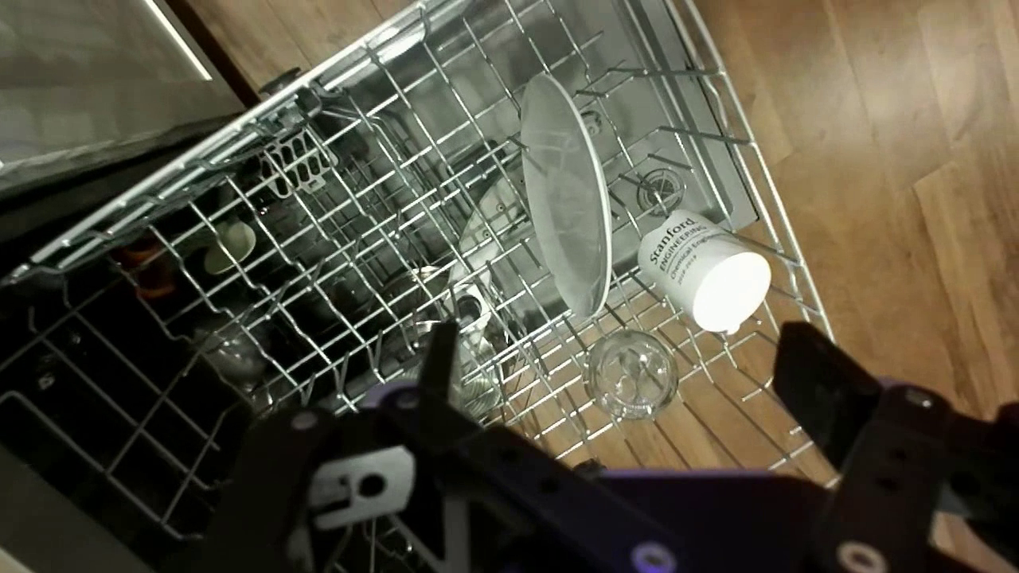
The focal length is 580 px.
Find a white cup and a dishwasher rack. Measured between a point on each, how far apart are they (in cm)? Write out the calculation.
White cup: pixel (709, 273), depth ≈ 49.7 cm
Dishwasher rack: pixel (288, 160), depth ≈ 71.5 cm
Gap across the image ≈ 46.5 cm
Depth gap = 71.5 - 49.7 = 21.8 cm
Total distance = sqrt(gap across the image^2 + depth gap^2) = sqrt(46.5^2 + 21.8^2) = 51.4 cm
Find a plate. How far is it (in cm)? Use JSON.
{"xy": [564, 176], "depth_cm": 47.1}
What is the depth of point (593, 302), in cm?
45.9
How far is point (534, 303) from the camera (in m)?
0.63
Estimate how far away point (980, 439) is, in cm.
11.2
